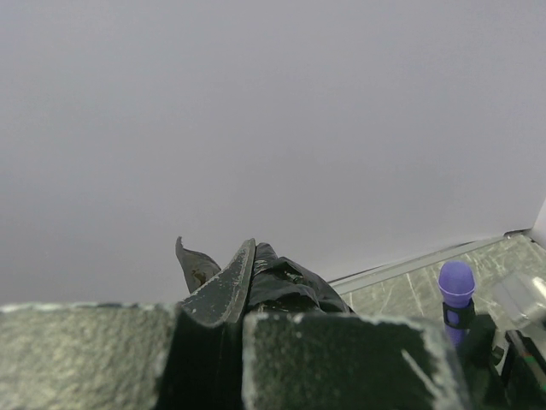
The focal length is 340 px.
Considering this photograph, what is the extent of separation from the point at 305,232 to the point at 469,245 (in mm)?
461

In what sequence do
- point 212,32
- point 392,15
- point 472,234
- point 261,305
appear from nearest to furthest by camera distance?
point 261,305 → point 212,32 → point 392,15 → point 472,234

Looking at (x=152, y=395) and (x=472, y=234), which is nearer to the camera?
(x=152, y=395)

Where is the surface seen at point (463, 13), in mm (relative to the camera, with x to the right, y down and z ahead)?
(287, -288, 501)

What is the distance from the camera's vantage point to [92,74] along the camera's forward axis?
17.28 inches

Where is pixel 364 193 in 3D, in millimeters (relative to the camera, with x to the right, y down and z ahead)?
(186, -22, 683)

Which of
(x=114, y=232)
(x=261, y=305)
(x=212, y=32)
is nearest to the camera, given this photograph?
(x=261, y=305)

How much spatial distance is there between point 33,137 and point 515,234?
41.55 inches

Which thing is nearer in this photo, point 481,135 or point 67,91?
point 67,91

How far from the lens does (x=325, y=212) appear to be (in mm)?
692

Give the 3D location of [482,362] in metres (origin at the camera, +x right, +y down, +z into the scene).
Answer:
(0.182, 0.137, 0.287)

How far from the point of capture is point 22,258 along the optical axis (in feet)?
1.868

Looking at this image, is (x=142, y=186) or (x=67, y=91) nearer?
(x=67, y=91)

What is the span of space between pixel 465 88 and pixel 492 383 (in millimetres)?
484

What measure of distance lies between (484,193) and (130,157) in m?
0.745

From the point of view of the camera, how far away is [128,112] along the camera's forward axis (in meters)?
0.479

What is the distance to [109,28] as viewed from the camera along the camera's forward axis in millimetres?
413

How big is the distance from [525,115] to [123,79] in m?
0.719

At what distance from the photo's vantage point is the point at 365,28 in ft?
1.583

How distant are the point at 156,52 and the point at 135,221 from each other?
0.286 m

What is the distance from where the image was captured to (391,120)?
590 millimetres

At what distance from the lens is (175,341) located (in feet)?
0.120

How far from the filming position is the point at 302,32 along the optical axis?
0.465 meters
